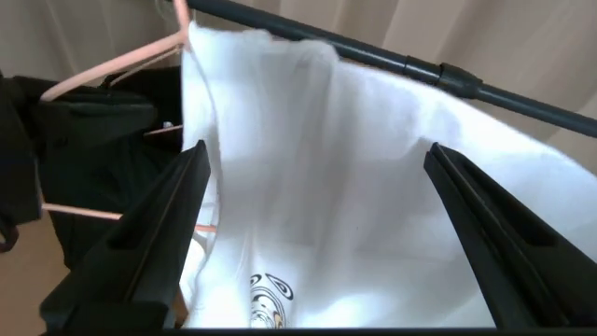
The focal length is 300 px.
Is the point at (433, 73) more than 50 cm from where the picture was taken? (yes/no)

No.

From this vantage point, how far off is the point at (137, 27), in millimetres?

631 mm.

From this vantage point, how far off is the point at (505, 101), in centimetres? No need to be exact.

33 cm.

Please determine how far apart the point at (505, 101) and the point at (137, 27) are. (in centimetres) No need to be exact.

68 cm.

